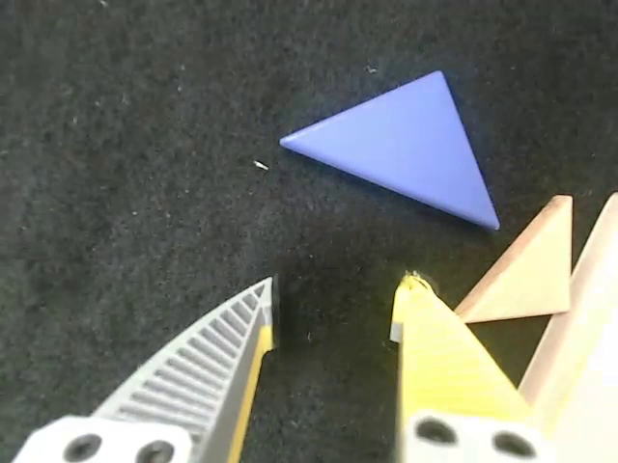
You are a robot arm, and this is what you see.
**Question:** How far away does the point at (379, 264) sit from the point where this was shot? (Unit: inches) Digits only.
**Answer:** 5

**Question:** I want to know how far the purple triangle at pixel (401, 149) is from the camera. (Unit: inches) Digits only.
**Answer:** 5

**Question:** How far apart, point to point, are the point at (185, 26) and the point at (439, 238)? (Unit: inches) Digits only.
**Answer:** 4

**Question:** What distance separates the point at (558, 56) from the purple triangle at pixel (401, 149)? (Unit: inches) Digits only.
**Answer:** 2

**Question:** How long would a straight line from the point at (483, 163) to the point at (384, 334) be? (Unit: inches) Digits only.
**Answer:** 2

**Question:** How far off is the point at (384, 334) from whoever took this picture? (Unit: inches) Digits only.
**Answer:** 5

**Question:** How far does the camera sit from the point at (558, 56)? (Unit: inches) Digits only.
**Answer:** 5

